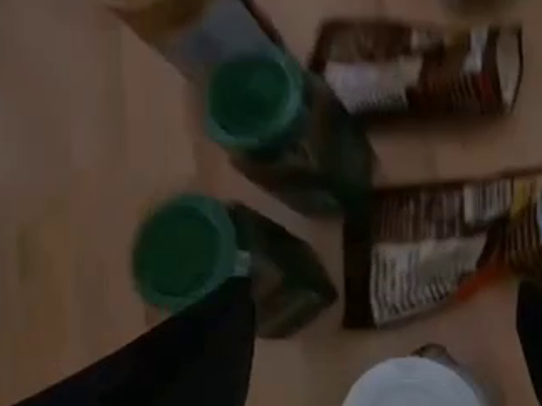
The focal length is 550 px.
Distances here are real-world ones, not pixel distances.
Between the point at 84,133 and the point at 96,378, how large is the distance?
0.35m

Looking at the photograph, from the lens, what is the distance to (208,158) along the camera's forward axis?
345 millimetres

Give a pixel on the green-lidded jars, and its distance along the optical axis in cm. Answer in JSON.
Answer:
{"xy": [255, 104], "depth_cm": 20.6}

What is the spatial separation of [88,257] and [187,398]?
308mm

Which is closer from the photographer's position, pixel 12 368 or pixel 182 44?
pixel 182 44

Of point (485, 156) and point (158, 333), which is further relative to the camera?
point (485, 156)

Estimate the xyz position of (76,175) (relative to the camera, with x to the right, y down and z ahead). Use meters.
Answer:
(-0.129, -0.019, 0.386)

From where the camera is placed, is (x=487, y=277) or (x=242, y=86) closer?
(x=242, y=86)

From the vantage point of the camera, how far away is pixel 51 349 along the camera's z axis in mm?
354

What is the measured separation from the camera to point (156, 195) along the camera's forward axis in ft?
1.16

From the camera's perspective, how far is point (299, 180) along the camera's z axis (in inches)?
9.23

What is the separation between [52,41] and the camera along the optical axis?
0.44 m

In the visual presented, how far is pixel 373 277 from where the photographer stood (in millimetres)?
269

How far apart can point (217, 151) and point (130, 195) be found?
2.57 inches

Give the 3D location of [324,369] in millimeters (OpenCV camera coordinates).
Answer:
(28, 85, 278)

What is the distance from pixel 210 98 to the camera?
21.6cm

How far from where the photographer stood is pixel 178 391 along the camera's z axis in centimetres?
7.0

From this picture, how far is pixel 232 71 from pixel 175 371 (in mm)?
163
